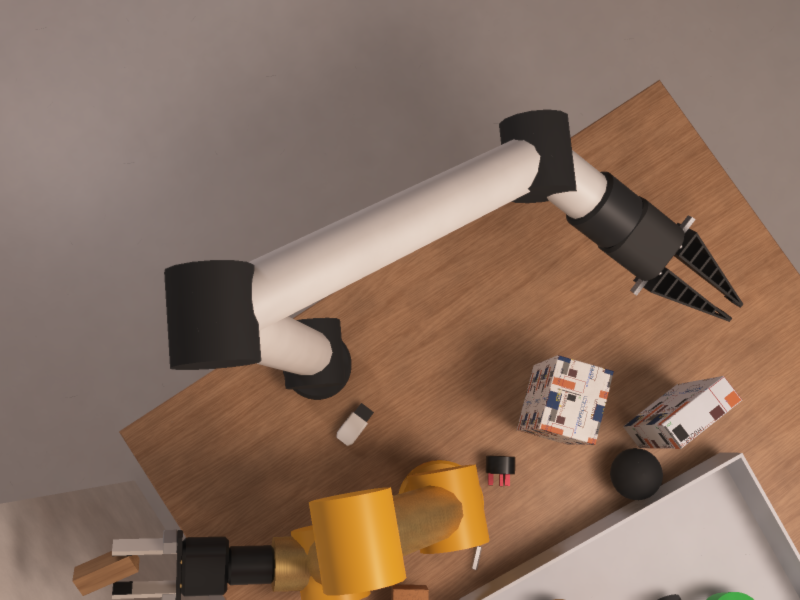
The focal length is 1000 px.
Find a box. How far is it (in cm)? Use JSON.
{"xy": [682, 413], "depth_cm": 117.6}
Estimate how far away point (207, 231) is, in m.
2.235
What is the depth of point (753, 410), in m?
1.354
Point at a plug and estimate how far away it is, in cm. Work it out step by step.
Position in the image: (354, 425)
Opposite edges: (342, 441), (367, 407)
Apparent size = sqrt((367 - 342)**2 + (441 - 407)**2) = 42 px
True size ~ 5.6 cm
Depth = focal length * true size / apparent size = 1000 * 5.6 / 42 = 133.3 cm
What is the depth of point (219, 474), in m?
1.306
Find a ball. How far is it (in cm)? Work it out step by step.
Position in the image: (636, 474)
Opposite edges: (610, 474), (662, 474)
Apparent size = 662 - 610 = 52 px
True size ~ 6.5 cm
Depth = focal length * true size / apparent size = 1000 * 6.5 / 52 = 125.0 cm
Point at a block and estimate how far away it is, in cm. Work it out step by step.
Position in the image: (103, 571)
Opposite edges: (74, 583), (137, 555)
Apparent size = sqrt((137 - 74)**2 + (583 - 555)**2) = 69 px
True size ~ 7.6 cm
Depth = focal length * true size / apparent size = 1000 * 7.6 / 69 = 110.1 cm
